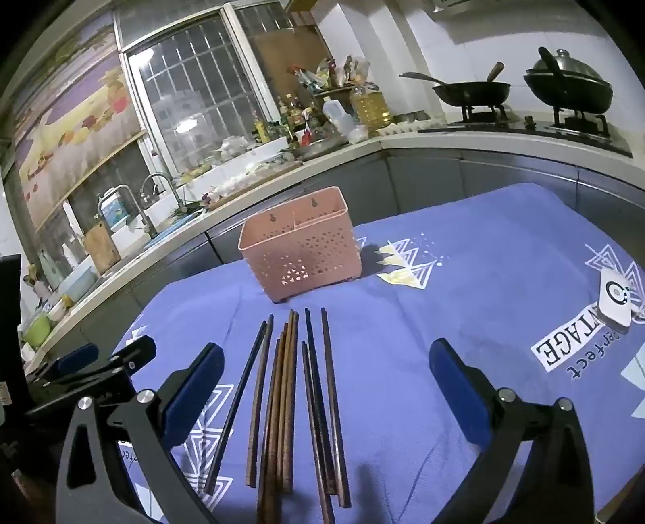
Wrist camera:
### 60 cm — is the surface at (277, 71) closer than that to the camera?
No.

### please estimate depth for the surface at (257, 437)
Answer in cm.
That's 21.0 cm.

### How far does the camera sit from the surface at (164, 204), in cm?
Its depth is about 109.6 cm.

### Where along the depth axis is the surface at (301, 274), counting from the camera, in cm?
Maybe 36.3 cm.

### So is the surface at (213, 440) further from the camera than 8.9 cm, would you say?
Yes.

